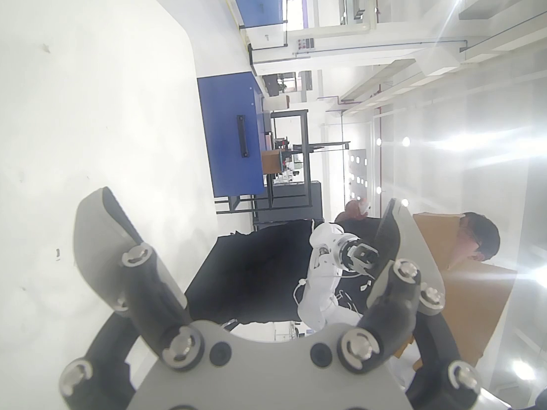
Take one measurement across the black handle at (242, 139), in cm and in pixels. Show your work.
Actual size ≈ 13.7 cm
Opposite edges: (240, 115), (244, 157)
Apparent size = √((244 − 240)² + (157 − 115)²) = 42 px
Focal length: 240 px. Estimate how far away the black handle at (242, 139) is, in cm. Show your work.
Depth = focal length × actual size / apparent size = 240 × 13.7 / 42 = 78.3 cm
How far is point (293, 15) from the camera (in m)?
5.640
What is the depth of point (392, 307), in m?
0.072
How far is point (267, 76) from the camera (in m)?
6.918
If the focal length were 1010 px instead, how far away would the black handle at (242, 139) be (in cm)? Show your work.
Depth = focal length × actual size / apparent size = 1010 × 13.7 / 42 = 329.5 cm
